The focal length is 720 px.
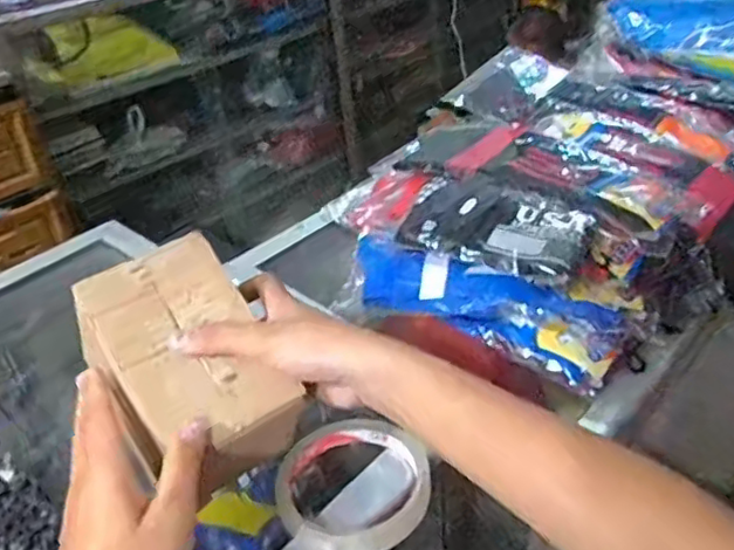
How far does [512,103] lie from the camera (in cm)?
73.2

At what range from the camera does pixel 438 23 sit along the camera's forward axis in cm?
233.7

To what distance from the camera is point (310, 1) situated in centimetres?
208.2

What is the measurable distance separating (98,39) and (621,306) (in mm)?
1556

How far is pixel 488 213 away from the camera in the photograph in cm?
57.5

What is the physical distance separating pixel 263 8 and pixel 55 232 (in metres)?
0.865

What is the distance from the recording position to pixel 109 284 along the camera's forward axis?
0.437 metres

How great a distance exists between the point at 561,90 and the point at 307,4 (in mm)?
1526

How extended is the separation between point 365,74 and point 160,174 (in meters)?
0.737

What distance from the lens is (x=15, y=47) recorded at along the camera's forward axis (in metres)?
1.574

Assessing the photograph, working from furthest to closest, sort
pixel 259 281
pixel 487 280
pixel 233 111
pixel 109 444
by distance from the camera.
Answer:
pixel 233 111, pixel 487 280, pixel 259 281, pixel 109 444

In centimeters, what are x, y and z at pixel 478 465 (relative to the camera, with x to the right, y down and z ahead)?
(5.9, 9.9, 38.7)

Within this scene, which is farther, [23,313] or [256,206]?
[256,206]

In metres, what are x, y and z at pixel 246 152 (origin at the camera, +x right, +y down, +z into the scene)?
(-0.358, -0.367, 2.130)

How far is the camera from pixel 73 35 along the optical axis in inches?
65.94

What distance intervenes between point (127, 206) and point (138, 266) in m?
1.536

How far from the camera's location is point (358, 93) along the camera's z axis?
7.441 ft

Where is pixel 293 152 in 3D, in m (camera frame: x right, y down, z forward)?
(-0.229, -0.385, 2.227)

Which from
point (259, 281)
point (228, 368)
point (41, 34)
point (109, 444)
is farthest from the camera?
point (41, 34)

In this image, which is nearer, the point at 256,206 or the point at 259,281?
the point at 259,281

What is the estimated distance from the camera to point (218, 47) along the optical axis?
1.966 meters

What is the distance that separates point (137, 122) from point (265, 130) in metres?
0.430

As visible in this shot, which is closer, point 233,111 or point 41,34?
point 41,34
